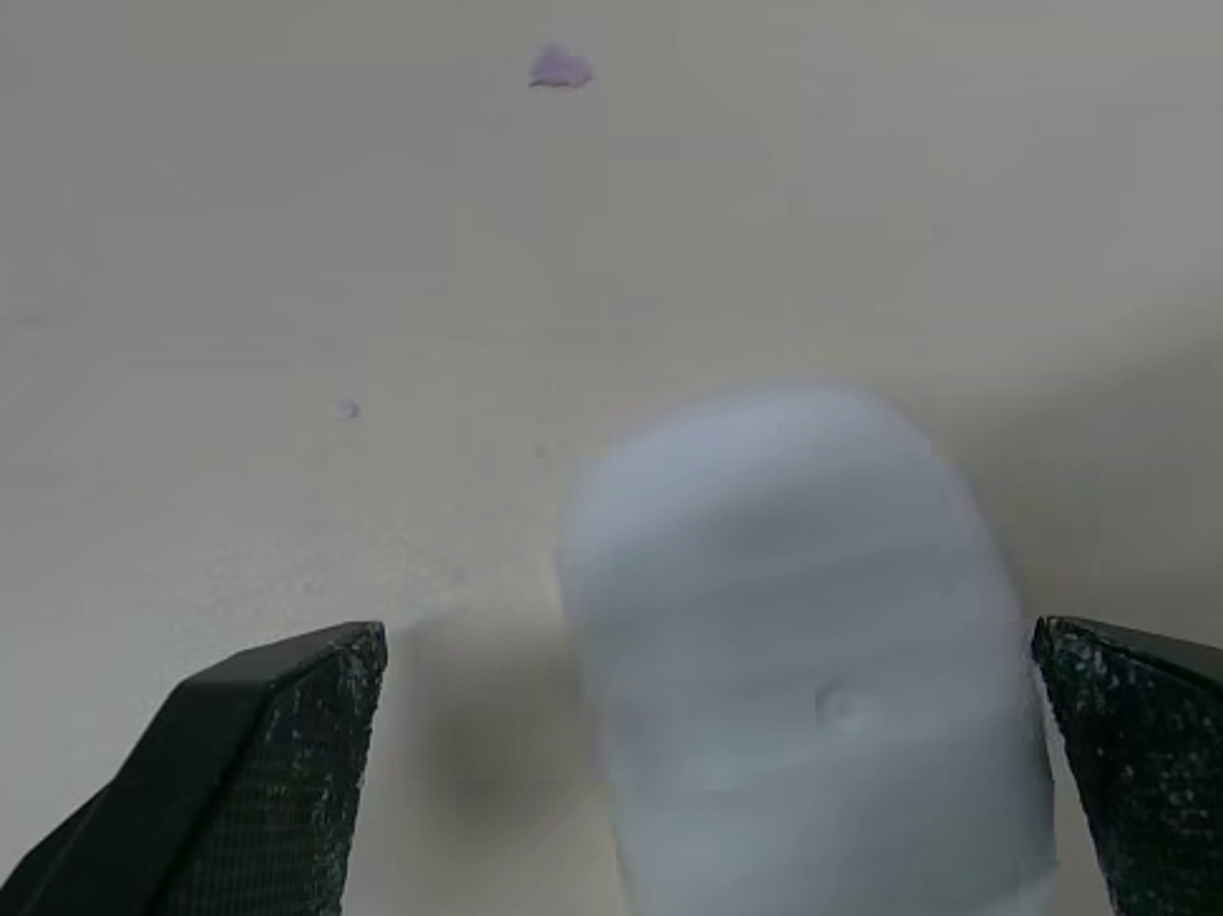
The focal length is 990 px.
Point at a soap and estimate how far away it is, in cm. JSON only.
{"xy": [798, 627], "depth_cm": 9.0}
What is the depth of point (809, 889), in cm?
8.7
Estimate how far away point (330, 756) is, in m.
0.086
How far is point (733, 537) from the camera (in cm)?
9.3
